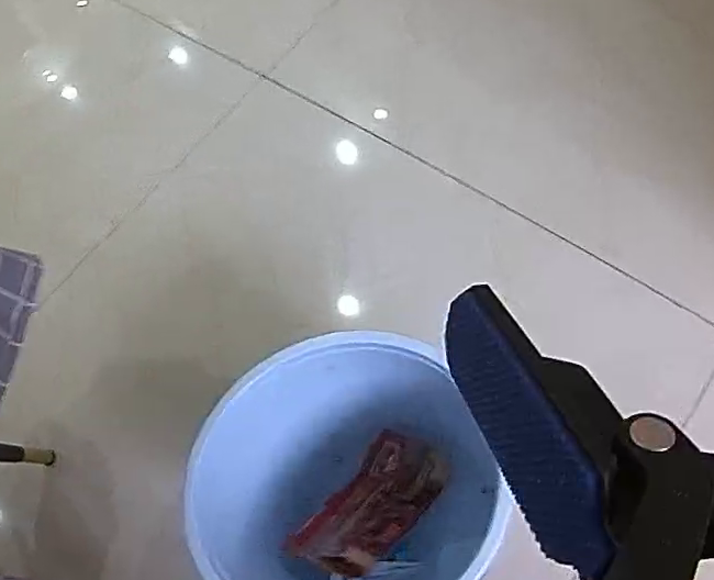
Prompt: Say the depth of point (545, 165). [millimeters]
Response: 848

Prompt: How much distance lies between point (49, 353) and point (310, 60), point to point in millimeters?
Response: 598

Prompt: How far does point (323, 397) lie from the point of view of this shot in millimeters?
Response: 606

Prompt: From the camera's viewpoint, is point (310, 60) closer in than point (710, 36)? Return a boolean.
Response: false

